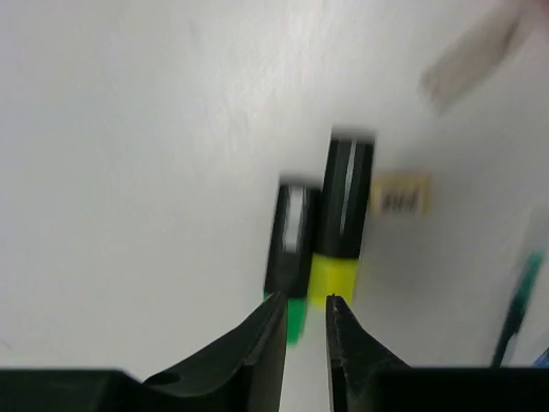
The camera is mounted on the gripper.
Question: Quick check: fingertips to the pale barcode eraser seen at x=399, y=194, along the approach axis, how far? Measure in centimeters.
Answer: 9.7 cm.

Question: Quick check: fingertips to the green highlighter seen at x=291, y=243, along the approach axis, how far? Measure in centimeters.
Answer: 8.3 cm.

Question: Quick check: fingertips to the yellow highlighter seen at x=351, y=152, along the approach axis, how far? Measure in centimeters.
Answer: 11.2 cm.

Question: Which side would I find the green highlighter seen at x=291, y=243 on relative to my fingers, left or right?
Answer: Left.

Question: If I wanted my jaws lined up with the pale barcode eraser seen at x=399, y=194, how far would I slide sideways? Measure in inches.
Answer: 2.0 in right.

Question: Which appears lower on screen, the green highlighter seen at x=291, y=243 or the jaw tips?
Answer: The jaw tips.

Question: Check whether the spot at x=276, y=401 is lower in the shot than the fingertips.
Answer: Yes.

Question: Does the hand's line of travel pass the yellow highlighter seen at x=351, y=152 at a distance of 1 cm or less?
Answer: No.

